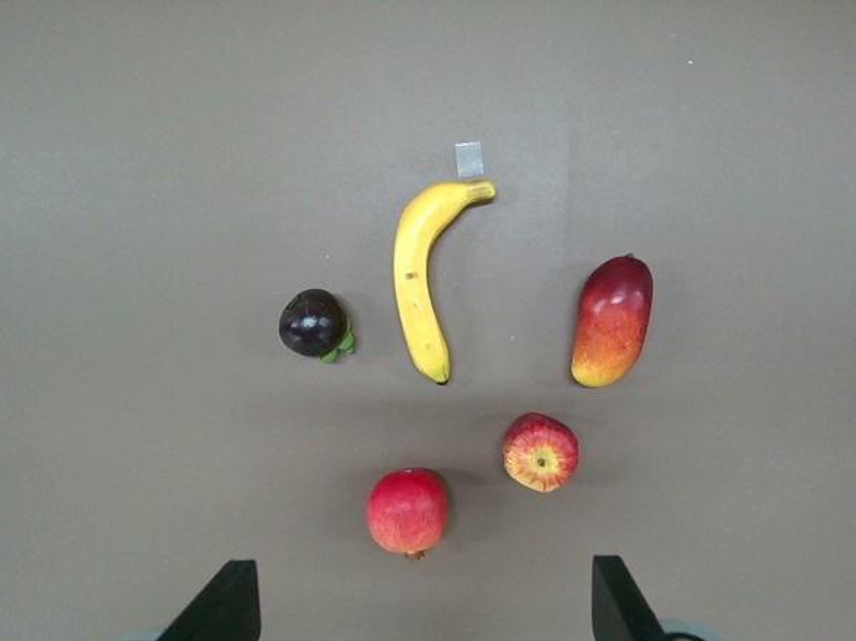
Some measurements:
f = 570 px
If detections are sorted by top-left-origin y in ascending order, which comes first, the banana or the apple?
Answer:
The banana.
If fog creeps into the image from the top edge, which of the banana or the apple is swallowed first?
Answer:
The banana.
